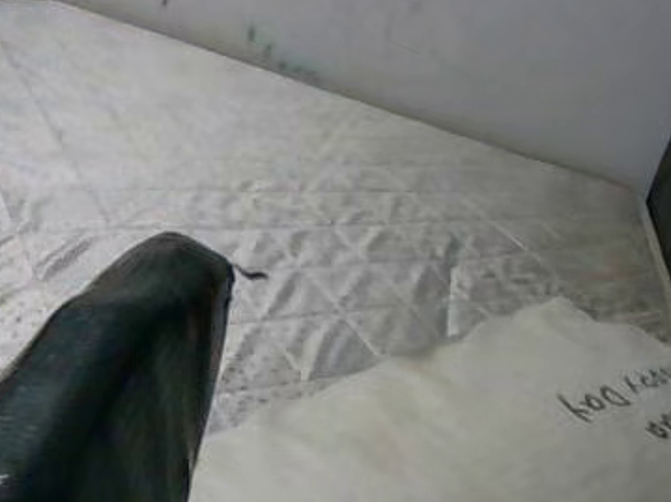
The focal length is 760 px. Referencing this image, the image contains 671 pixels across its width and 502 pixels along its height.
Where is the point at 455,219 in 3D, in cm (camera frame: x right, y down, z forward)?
(18.2, -4.8, 114.4)

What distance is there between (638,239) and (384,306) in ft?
1.90

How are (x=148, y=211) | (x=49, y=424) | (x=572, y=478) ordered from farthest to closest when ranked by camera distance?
(x=148, y=211), (x=572, y=478), (x=49, y=424)

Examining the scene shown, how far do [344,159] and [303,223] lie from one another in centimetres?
25.6

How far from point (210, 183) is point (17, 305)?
14.23 inches

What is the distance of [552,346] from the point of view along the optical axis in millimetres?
630

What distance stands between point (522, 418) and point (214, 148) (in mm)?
775

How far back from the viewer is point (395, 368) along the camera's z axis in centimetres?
57.2

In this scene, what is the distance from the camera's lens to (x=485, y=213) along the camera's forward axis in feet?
3.90

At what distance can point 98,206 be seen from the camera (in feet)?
3.08

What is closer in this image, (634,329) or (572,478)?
(572,478)

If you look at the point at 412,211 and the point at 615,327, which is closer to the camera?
the point at 615,327

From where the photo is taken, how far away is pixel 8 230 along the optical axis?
85.7 centimetres

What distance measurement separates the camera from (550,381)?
55.3 cm

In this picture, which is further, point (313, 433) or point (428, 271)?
point (428, 271)

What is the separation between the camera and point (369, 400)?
20.55 inches

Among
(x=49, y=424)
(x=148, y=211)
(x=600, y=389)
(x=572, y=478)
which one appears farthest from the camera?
(x=148, y=211)

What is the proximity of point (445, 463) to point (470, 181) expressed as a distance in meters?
0.88

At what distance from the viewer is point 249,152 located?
3.870ft

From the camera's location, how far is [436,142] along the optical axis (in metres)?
1.42

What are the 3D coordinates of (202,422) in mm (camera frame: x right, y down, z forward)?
(-16, 21, 98)

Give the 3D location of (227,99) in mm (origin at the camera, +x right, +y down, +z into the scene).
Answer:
(-186, -264, 1353)

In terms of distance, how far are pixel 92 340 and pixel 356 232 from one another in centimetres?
96.6
